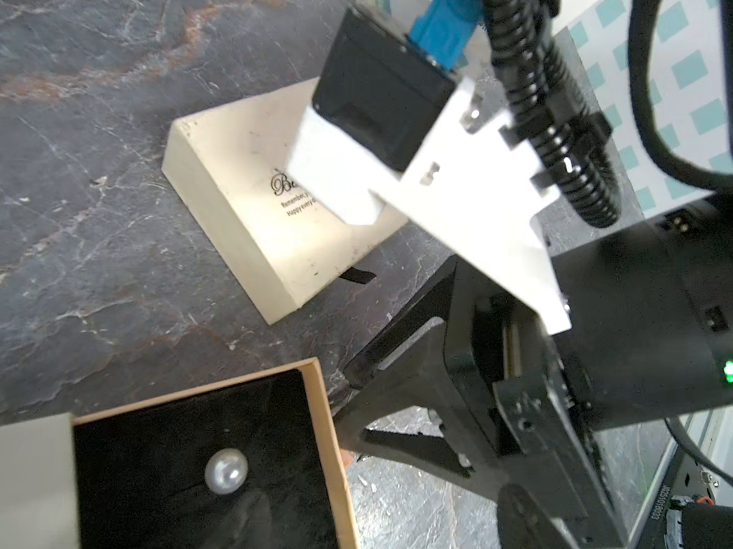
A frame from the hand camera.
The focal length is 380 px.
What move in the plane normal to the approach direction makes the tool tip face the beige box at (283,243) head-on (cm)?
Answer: left 3.9, up 3.7
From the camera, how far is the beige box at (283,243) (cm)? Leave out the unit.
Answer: 15.2
